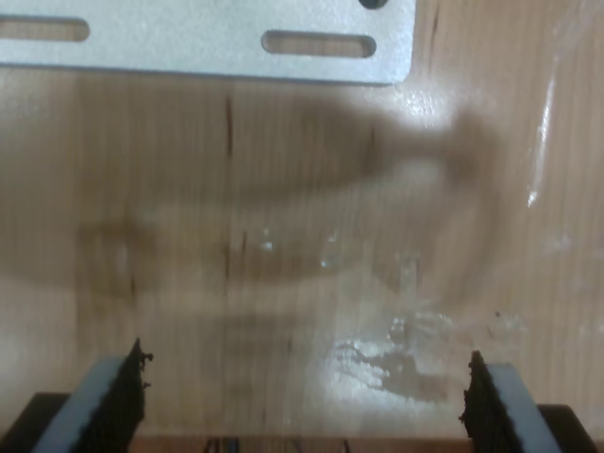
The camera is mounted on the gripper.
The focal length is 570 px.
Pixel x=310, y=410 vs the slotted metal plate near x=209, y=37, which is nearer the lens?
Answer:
Pretty sure it's the slotted metal plate near x=209, y=37.
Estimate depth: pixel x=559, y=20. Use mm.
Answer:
Roughly 164 millimeters.
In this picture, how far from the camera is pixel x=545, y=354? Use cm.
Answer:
The depth is 18.3 centimeters.
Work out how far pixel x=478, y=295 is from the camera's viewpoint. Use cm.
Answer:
Roughly 17.7 centimeters from the viewpoint.
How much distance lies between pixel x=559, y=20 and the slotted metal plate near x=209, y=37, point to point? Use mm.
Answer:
It's about 99 millimeters.
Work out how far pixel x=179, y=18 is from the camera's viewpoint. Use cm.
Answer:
Roughly 14.9 centimeters.
